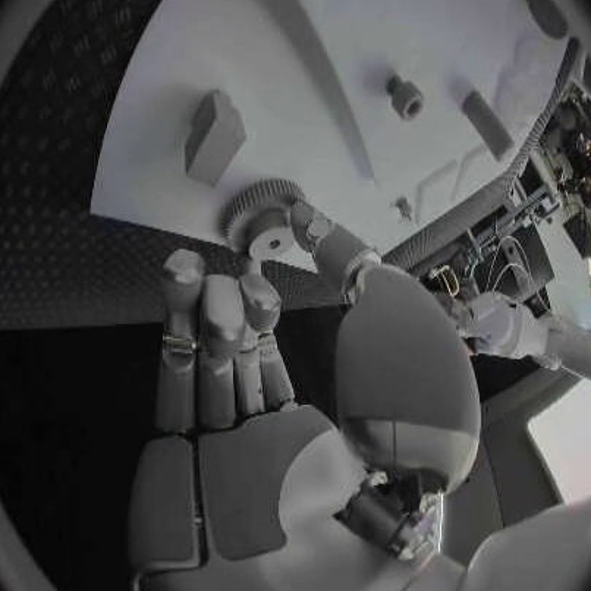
From the camera, how far is the spot at (412, 131)? No need to be exact. Spell it out.
=> Four inches
Give the 3D distance separating the spot at (412, 131) and the spot at (232, 85). No need to be exact. Spell it out.
=> Five inches
Give me the range from the camera to the small gear located at (261, 216). No need to be exact. Spell it out.
=> Five inches
need distance the small gear located at (261, 216) to the spot at (323, 81)
No need to be exact. Spell it out.
=> Three inches
dist the spot at (181, 184) to the spot at (362, 208)? No need to be exact. Spell it out.
=> Six inches
